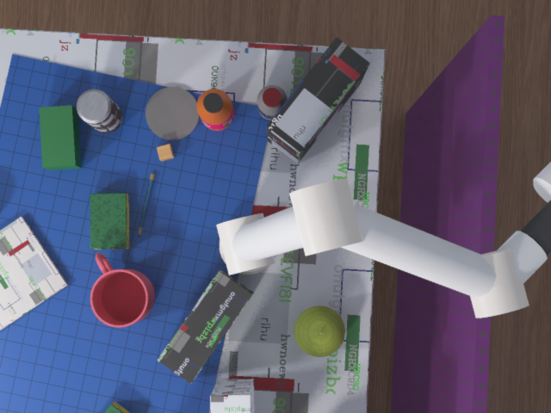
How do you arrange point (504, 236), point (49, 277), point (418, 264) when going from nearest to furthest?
point (418, 264) < point (49, 277) < point (504, 236)

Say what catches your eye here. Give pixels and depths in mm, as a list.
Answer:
- block [59, 138]: 1731 mm
- sponge [109, 221]: 1746 mm

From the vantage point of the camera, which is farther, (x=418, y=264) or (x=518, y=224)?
(x=518, y=224)

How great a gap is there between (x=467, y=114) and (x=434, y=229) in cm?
35.2

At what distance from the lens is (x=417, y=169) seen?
2297mm

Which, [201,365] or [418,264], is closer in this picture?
[418,264]

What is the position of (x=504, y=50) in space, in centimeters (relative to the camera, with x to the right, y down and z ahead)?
(54.8, -37.5, 260.0)

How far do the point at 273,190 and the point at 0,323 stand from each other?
493mm

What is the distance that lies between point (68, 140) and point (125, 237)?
18.0 centimetres

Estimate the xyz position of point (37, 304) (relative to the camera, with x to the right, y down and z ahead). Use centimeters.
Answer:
(-38.6, 15.9, 176.0)

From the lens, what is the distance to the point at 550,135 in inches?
101.95

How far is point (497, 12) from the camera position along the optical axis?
2.605m

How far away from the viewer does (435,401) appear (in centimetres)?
187.9

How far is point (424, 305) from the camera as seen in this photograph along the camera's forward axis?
208.7 centimetres

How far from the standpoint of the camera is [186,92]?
178.6 cm

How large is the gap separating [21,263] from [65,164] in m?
0.181

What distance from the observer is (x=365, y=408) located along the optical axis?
5.792 ft

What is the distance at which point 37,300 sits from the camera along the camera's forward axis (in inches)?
69.28
